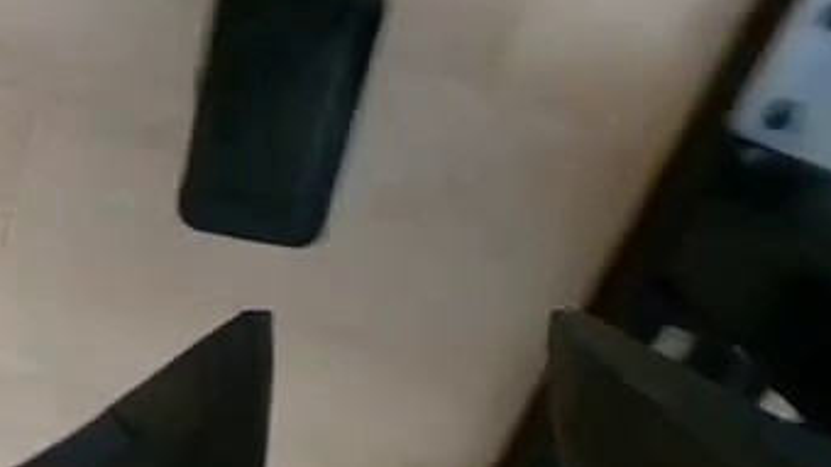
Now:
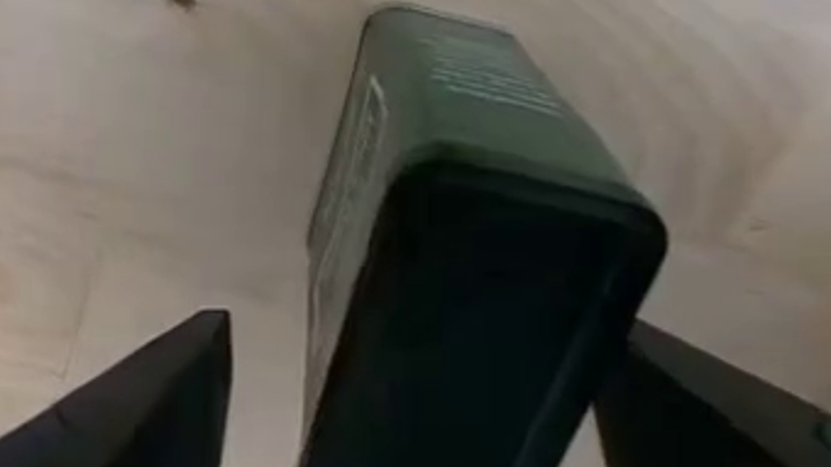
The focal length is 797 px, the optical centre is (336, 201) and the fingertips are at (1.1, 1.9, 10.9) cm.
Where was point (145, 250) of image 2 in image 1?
[68, 109]
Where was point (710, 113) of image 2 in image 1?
out of view
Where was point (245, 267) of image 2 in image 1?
[145, 121]
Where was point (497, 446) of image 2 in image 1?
[299, 139]
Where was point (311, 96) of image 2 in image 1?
out of view
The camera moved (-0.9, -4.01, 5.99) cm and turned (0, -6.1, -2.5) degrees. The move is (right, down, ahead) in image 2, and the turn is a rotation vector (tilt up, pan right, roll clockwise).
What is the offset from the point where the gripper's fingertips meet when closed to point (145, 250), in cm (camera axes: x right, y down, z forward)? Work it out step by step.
Same point in image 1: (68, 109)
Lens distortion: small
With the camera's turn undone = (68, 109) rotated by (0, 6.1, 2.5) degrees = (164, 102)
Shift in y = 102 - 250 = -148 px
Pixels from centre = 102 - 201 = -99 px
Depth = (focal length * move down - pixels from centre * move ahead) / shift = (797 * (-4.01) - (-99) * 5.99) / (-148) = (-3195.97 - (-593.01)) / (-148) = -2602.96 / (-148) = 17.6 cm
Right of the camera = (x - centre x) * depth / focal length = (145 - 336) * 17.6 / 797 = -4.2 cm
Down from the camera = (y - centre y) * depth / focal length = (250 - 201) * 17.6 / 797 = 1.1 cm
Offset = (right, down, depth) - fingertips = (-4.2, 1.1, 17.6) - (1.1, 1.9, 10.9) = (-5.3, -0.8, 6.7) cm
Between the fingers? no
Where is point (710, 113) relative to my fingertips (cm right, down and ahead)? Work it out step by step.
Same point in image 1: out of view, so can't triangulate
Estimated depth ~ 16.1 cm
Right of the camera = (x - centre x) * depth / focal length = (710 - 336) * 16.1 / 797 = 7.6 cm
Down from the camera = (y - centre y) * depth / focal length = (113 - 201) * 16.1 / 797 = -1.8 cm
Offset = (right, down, depth) - fingertips = (7.6, -1.8, 16.1) - (1.1, 1.9, 10.9) = (6.5, -3.7, 5.2) cm
Between the fingers? no
